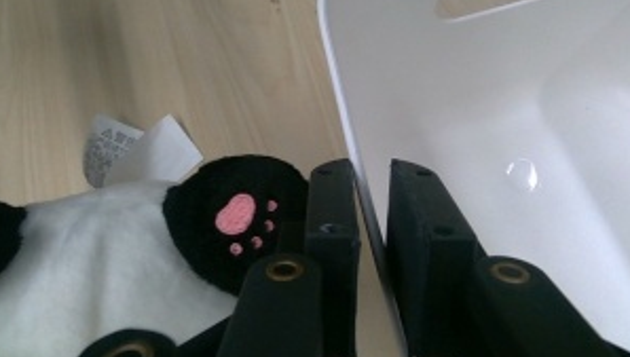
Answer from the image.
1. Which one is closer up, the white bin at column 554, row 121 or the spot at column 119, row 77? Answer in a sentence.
Between the white bin at column 554, row 121 and the spot at column 119, row 77, the lens is nearest to the white bin at column 554, row 121.
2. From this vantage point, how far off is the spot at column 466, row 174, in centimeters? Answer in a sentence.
In this image, the depth of the spot at column 466, row 174 is roughly 24.8 centimeters.
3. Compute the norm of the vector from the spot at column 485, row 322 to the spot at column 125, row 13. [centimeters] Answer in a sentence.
Measured in 3D, the distance from the spot at column 485, row 322 to the spot at column 125, row 13 is 32.7 centimeters.
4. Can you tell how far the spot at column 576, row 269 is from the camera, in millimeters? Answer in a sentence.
The spot at column 576, row 269 lies at roughly 228 millimeters from the camera.
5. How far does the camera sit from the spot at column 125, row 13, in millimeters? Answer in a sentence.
Measured from the camera, the spot at column 125, row 13 is 318 millimeters away.
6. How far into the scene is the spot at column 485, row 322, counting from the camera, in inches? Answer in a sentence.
In this image, the depth of the spot at column 485, row 322 is roughly 2.5 inches.
